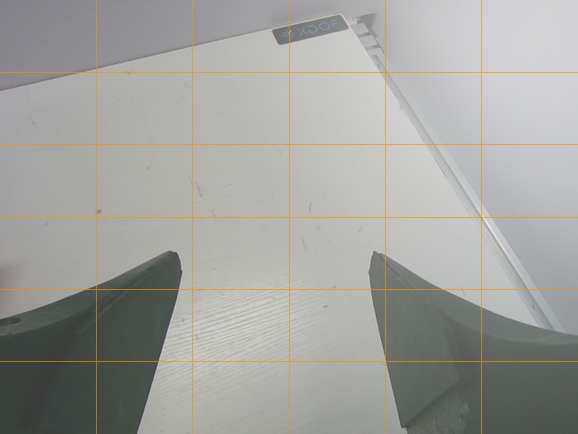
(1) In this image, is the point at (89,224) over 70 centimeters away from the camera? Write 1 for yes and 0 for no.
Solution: 0
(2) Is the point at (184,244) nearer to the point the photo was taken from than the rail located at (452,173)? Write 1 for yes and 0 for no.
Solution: 1
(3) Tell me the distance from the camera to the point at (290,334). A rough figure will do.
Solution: 34 centimeters
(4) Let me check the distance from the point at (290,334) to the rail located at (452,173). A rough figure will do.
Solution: 28 centimeters
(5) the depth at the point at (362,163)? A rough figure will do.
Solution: 42 centimeters
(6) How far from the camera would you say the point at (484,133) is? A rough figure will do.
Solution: 41 centimeters
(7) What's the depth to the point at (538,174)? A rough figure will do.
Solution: 36 centimeters
